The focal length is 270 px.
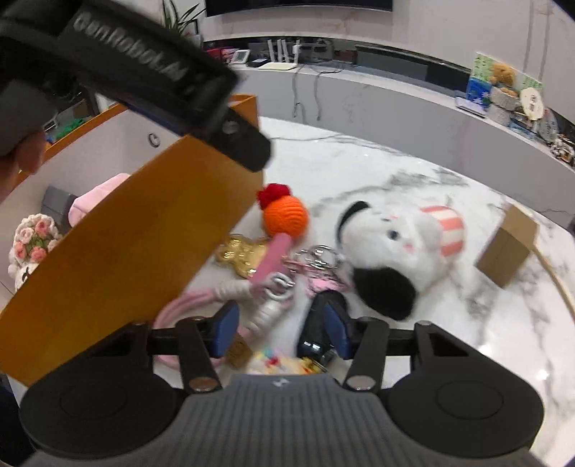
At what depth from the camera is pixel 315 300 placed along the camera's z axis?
0.204m

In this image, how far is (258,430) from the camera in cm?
4.2

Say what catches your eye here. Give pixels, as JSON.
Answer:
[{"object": "pink keyring strap", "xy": [266, 305]}]

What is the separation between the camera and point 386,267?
6.45 inches

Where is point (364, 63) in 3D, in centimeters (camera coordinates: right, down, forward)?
(44.5, -98.2, 119.7)

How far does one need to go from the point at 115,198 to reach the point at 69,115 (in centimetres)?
353.6

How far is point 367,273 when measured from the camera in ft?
0.553

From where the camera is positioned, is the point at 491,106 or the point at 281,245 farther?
the point at 491,106

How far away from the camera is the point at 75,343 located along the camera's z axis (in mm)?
130

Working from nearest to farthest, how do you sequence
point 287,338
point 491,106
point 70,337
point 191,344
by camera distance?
point 191,344 → point 70,337 → point 287,338 → point 491,106

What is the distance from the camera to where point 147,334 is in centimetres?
7.9

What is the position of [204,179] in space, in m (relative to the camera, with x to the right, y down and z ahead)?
(-0.066, -0.052, 0.213)

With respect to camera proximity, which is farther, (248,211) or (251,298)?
(248,211)

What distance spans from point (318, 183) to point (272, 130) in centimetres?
17.8

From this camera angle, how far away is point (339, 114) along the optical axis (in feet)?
4.045

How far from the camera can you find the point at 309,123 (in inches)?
53.53

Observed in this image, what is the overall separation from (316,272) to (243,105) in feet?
0.550
